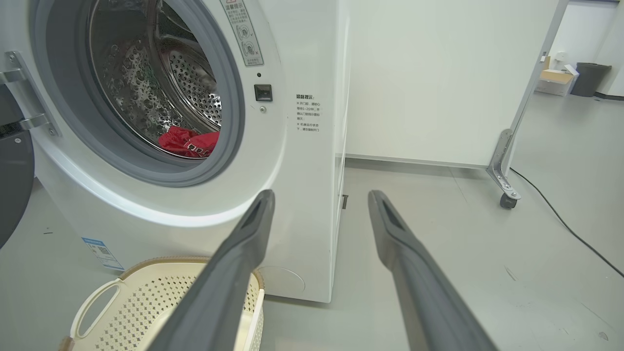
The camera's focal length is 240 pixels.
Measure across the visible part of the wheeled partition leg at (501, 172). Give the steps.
Real size ~ 23.9 cm
Edge pixels: (498, 139), (506, 208)
Apparent size = sqrt((506 - 498)**2 + (208 - 139)**2) = 69 px
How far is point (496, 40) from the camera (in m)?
0.658
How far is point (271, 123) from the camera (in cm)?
30.9
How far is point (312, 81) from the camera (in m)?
0.258
